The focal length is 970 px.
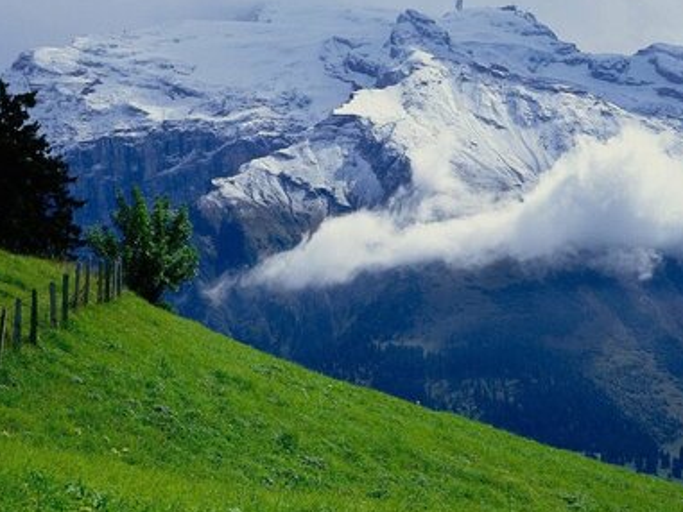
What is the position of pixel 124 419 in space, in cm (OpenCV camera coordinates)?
(-760, 575, 3365)

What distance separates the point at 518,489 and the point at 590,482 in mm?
9492

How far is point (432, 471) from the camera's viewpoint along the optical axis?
4028 cm

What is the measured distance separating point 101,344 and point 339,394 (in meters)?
15.0

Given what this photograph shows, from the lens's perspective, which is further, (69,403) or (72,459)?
(69,403)

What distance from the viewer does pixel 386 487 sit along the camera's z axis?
35391mm

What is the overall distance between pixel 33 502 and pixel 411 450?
88.8 feet

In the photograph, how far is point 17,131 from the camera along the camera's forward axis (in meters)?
71.8

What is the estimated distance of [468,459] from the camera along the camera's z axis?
45033 mm

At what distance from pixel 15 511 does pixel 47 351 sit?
23.5 meters

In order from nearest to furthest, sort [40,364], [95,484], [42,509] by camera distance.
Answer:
[42,509], [95,484], [40,364]

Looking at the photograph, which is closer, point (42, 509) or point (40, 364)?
point (42, 509)

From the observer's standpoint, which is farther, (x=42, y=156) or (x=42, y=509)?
(x=42, y=156)

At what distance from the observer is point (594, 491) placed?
46.4m

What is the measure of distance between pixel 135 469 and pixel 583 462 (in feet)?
128

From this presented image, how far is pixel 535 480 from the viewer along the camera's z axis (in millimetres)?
44970

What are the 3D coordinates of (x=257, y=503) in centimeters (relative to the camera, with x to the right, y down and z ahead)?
(-186, 548, 2142)

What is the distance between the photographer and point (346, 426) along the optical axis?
42617 mm

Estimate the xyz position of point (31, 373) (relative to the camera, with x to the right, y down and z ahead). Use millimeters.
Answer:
(-11503, 4366, 35398)

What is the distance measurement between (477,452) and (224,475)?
19.5 m

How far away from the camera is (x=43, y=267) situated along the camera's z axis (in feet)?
176

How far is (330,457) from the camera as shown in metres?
37.3

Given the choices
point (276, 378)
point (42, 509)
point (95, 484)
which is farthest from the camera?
point (276, 378)
